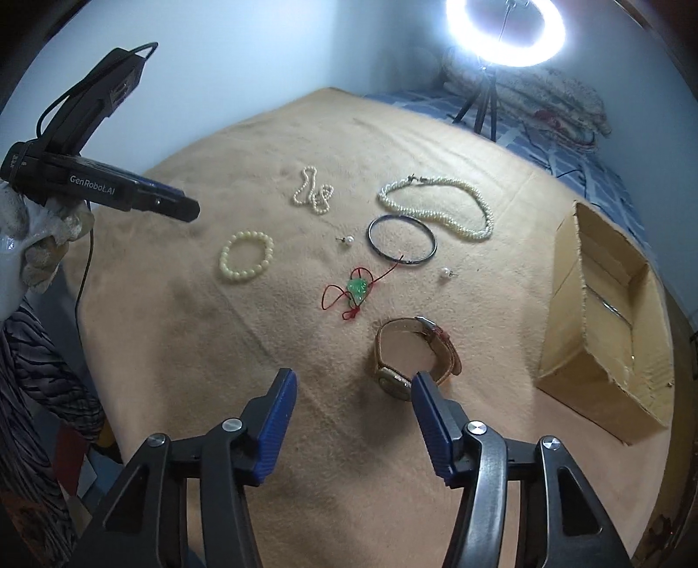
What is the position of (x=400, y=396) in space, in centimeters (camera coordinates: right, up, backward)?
(3.3, -6.1, -16.9)

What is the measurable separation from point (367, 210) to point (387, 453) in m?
0.232

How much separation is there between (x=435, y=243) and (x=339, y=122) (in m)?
0.363

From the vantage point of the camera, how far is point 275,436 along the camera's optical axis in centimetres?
8.0

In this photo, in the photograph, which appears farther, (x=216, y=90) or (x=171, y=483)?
(x=216, y=90)

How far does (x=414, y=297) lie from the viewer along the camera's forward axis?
21.7 centimetres

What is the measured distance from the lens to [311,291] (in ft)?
0.711

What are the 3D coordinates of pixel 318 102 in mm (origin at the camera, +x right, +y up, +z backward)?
(-78, 484, -511)

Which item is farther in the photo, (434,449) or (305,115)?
(305,115)

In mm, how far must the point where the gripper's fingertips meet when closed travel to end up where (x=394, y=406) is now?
58

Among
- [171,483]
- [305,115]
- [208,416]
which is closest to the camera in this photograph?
[171,483]

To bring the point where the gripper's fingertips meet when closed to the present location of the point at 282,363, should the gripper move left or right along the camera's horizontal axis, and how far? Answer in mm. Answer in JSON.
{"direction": "left", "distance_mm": 49}

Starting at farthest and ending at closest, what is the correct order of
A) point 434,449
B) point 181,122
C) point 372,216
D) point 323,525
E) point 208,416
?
point 181,122, point 372,216, point 208,416, point 323,525, point 434,449

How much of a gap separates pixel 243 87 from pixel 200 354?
568 mm

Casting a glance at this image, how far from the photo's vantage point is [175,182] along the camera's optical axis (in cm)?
32.3

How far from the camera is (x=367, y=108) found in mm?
504

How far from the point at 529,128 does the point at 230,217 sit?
108.2 cm

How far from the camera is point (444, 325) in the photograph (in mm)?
203

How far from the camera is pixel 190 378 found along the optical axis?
0.173 meters

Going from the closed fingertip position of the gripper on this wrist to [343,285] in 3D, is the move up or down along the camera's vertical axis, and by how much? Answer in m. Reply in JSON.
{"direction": "up", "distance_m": 0.052}

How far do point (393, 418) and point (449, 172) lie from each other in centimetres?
34.5

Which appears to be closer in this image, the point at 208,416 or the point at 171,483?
the point at 171,483

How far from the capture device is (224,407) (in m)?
0.164

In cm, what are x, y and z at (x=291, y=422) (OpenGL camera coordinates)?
(-3.9, -7.7, -16.1)

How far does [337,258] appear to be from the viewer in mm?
238

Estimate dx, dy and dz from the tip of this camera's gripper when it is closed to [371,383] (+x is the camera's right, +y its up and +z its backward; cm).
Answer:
(1.3, -1.7, -4.8)

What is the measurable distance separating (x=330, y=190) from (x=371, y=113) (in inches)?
13.55
